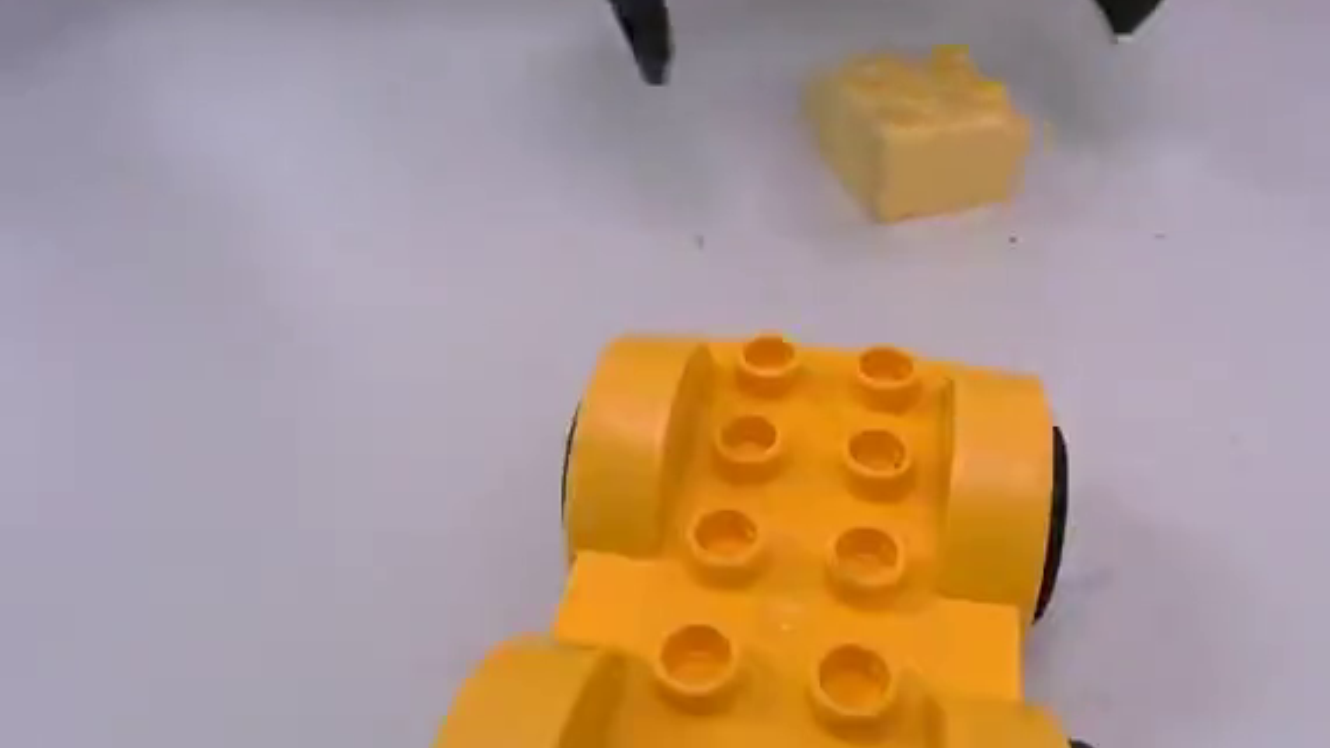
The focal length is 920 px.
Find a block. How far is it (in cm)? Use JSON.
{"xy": [921, 143], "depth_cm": 18.3}
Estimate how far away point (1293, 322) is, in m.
0.175
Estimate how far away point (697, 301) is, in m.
0.178
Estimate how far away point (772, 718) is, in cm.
9.2
